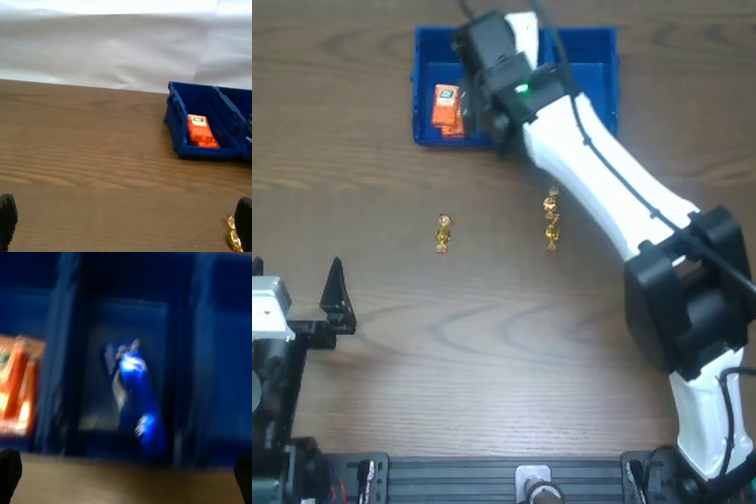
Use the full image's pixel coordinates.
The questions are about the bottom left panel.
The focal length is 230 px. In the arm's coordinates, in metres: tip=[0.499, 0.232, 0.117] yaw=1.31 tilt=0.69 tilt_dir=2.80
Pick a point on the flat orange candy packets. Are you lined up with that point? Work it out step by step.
Flat orange candy packets: pixel (2, 385)
Where the gripper would land, going straight down: (122, 436)
Offset right in the picture ≈ -0.095 m
Offset up in the picture ≈ 0.038 m
Picture right, in the arm's axes = (cos(yaw), sin(yaw)) = (cos(1.31), sin(1.31)) = (0.258, 0.966)
Picture up, in the arm's axes = (-sin(yaw), cos(yaw)) = (-0.966, 0.258)
Move = offset right · picture right + offset up · picture up = -0.095 · (0.258, 0.966) + 0.038 · (-0.966, 0.258) = (-0.061, -0.082) m
Target = tip + move = (0.499, 0.232) + (-0.061, -0.082) = (0.438, 0.150) m
Length of the move = √((-0.061)² + (-0.082)²) = 0.102 m
Lined up (within 0.02 m)? 0.102 ≥ 0.02, so no
